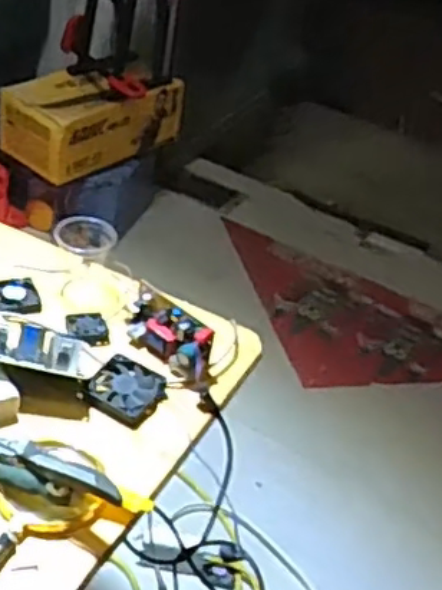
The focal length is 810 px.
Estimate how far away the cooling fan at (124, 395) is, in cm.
74.3
